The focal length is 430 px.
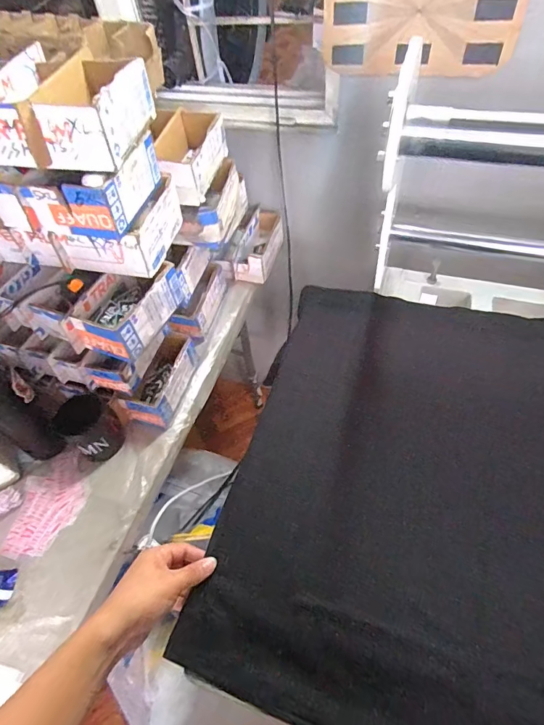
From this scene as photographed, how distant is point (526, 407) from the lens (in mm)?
598

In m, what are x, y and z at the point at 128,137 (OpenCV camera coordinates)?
(-0.186, -0.293, 0.553)

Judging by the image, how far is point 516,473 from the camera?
0.546m

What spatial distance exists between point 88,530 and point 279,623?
14.40 inches

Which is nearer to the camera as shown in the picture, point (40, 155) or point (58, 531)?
point (40, 155)

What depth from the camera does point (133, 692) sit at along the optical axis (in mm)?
800

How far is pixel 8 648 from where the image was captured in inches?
23.45

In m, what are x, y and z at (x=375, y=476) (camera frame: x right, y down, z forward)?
(0.137, 0.151, 0.564)

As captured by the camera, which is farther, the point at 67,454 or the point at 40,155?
the point at 67,454

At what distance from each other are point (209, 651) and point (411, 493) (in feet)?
0.993

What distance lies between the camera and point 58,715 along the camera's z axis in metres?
0.369

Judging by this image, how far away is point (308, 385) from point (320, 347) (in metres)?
0.075

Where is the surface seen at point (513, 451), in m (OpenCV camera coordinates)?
(0.319, 0.117, 0.561)

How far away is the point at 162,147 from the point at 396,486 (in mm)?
668

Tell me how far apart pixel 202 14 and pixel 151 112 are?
1.570 ft

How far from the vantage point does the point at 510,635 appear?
18.70 inches

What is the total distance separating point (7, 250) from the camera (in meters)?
0.673

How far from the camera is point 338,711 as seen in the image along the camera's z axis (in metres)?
0.461

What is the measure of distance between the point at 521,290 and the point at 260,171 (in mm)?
658

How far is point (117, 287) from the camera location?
27.49 inches

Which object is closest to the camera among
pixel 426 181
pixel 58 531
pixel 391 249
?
pixel 58 531

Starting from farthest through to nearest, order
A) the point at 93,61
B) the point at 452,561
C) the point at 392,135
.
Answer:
1. the point at 93,61
2. the point at 452,561
3. the point at 392,135
